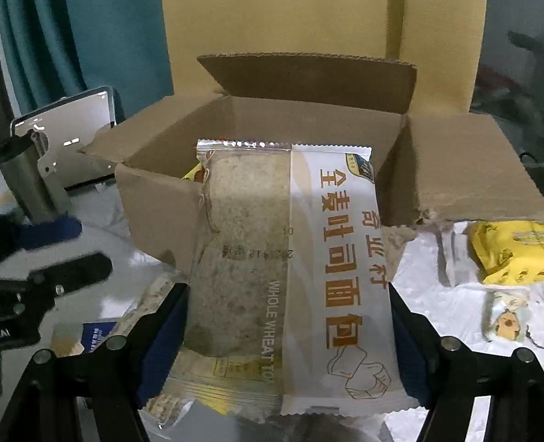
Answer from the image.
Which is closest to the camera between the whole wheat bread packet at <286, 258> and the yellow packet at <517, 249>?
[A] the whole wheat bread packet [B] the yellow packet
A
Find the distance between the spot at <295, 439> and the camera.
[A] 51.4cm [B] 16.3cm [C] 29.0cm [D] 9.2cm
B
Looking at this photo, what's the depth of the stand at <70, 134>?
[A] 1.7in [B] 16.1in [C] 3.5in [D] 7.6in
B
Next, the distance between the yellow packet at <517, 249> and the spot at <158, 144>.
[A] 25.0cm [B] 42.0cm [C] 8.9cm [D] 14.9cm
B
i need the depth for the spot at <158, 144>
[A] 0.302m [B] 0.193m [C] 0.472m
A
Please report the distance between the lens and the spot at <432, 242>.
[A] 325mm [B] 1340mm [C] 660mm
A
